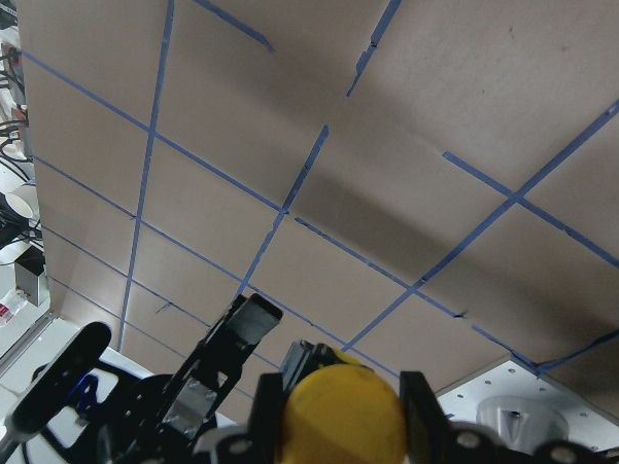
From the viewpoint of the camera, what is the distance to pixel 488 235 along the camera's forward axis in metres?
0.635

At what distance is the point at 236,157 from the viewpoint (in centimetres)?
71.5

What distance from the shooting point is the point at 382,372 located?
3.168 feet

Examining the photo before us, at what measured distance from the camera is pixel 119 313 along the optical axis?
126.6cm

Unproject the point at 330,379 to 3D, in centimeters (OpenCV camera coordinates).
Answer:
(0.6, 4.5, 14.5)

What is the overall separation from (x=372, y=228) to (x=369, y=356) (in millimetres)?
344

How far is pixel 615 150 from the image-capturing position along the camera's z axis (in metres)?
0.500

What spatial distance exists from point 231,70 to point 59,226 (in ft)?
2.226

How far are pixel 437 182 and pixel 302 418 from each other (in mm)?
513

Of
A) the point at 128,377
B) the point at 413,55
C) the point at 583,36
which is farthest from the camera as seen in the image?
the point at 413,55

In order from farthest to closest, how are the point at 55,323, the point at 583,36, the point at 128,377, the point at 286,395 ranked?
1. the point at 55,323
2. the point at 583,36
3. the point at 128,377
4. the point at 286,395

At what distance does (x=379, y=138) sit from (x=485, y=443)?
1.697 feet

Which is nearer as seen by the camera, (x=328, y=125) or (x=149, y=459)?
(x=149, y=459)

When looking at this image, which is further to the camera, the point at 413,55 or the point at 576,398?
the point at 576,398

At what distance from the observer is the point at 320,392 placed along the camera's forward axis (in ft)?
0.465

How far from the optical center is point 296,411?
14.0cm

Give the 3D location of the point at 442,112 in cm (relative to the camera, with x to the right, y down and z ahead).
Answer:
(15.0, -13.5, 54.3)

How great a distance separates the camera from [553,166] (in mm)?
537

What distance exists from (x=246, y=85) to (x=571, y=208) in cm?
42.5

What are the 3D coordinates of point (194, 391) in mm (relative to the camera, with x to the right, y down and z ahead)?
(-72, 100, 300)

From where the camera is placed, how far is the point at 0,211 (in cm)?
124.5

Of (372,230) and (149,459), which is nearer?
(149,459)

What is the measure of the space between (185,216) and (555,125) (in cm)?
60.8
